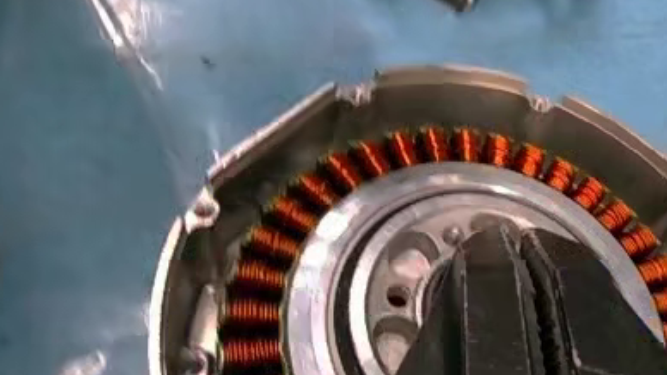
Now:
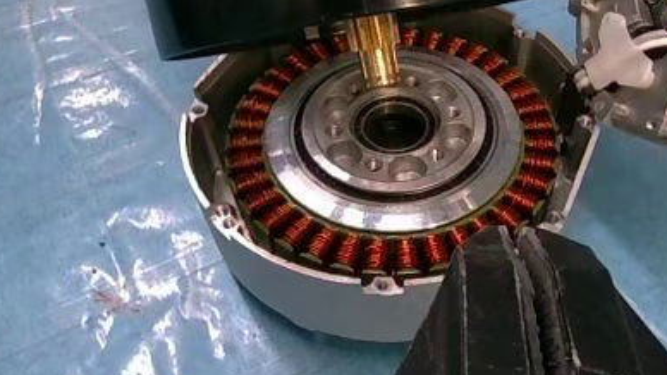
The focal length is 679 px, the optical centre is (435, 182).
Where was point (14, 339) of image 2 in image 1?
out of view
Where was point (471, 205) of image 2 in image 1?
out of view
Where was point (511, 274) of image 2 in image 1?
on the gripper
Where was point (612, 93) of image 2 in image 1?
out of view
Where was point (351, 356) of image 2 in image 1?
out of view
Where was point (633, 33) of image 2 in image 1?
out of view
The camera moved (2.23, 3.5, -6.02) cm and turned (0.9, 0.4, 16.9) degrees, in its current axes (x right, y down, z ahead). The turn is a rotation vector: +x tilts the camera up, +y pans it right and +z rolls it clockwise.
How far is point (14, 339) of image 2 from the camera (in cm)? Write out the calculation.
Match in image 1: out of view, so can't triangulate
Estimated depth ~ 16.0 cm
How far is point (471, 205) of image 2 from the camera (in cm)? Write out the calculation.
Match in image 1: out of view, so can't triangulate
Estimated depth ~ 14.6 cm
